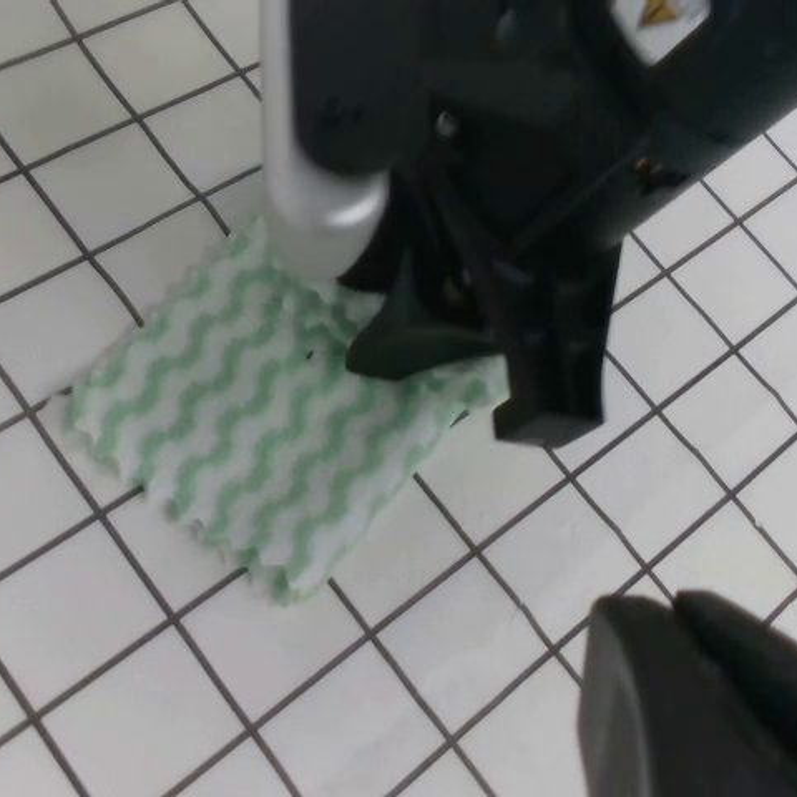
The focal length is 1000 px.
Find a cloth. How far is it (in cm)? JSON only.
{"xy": [231, 410], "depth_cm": 33.0}
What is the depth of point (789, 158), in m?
0.438
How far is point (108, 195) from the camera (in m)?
0.358
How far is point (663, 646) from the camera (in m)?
0.095
